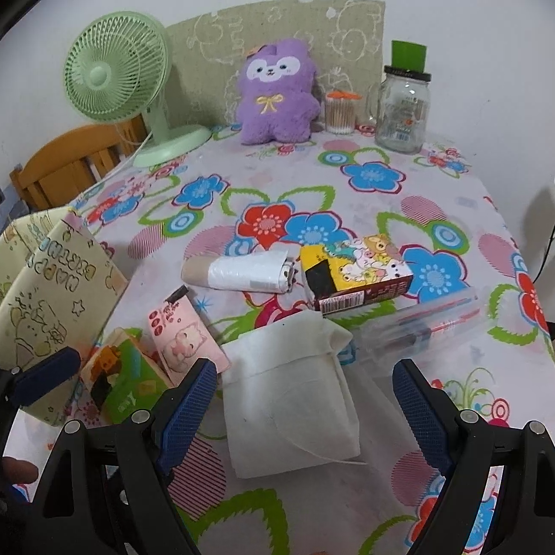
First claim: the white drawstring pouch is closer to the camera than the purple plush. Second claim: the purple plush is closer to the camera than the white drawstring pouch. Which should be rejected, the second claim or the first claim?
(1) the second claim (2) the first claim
(1) the second claim
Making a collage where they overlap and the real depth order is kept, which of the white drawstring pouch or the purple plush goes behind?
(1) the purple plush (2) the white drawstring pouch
(1) the purple plush
